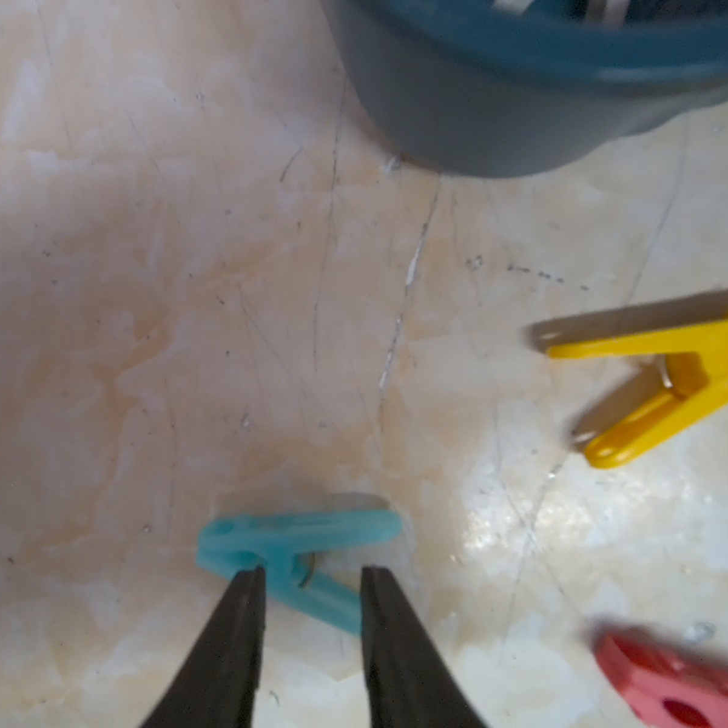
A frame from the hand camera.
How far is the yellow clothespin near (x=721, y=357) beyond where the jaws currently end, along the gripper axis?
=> About 2 cm.
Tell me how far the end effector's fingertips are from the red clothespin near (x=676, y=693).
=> About 9 cm.
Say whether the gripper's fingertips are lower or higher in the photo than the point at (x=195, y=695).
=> Higher.
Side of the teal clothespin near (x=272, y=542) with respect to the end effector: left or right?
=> Left.
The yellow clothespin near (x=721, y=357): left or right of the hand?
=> Right.
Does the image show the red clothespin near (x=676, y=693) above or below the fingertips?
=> Below.
